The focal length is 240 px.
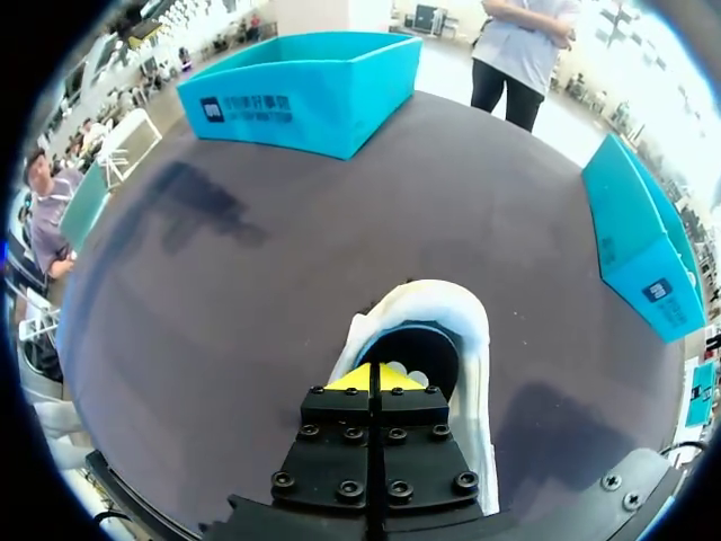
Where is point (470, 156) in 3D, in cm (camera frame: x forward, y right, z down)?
(30.6, 14.2, -18.3)

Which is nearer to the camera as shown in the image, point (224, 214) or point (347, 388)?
point (347, 388)

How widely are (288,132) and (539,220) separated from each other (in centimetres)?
36.4

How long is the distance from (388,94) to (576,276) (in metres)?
0.377

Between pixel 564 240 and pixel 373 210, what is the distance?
272 mm

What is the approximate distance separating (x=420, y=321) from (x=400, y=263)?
0.127m

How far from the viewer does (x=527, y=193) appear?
285mm

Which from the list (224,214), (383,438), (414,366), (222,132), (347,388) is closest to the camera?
(383,438)

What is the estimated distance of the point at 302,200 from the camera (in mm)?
253

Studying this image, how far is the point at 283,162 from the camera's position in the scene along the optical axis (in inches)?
11.01

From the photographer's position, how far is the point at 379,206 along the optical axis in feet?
0.830

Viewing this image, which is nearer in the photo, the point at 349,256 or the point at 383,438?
the point at 383,438

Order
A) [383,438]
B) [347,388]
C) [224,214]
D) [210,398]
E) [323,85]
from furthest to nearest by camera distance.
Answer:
[224,214] > [323,85] > [210,398] > [347,388] > [383,438]

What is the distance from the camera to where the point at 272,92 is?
0.208m

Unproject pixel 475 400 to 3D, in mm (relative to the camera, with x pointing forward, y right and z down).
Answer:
(97, 48, 60)

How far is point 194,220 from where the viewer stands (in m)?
0.239

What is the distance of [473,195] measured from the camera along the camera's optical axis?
0.889ft

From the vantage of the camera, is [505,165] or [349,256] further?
[505,165]

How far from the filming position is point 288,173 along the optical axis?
27.2 cm

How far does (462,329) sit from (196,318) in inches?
9.58

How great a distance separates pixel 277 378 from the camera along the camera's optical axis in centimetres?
17.8

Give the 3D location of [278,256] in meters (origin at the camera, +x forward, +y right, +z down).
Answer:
(0.223, -0.098, -0.021)

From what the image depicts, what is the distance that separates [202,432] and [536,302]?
0.374 m
